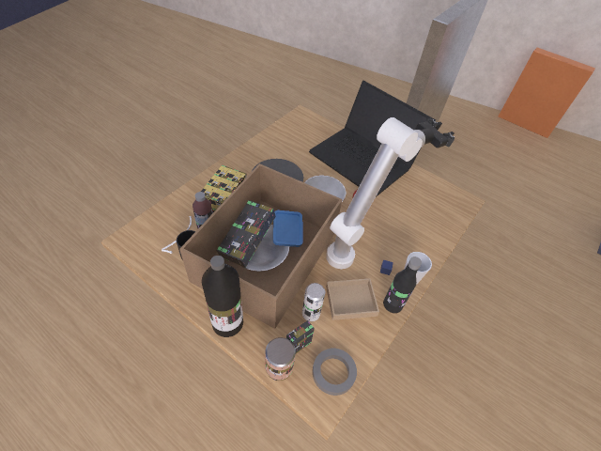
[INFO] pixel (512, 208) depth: 2.39 m
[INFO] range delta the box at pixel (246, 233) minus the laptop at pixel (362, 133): -0.46 m
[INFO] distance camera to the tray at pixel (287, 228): 1.27 m
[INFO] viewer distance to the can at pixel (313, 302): 1.03 m
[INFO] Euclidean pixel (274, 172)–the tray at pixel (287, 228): 0.19 m
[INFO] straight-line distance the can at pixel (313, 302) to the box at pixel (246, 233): 0.30 m
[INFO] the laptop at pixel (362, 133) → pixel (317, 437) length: 1.23 m
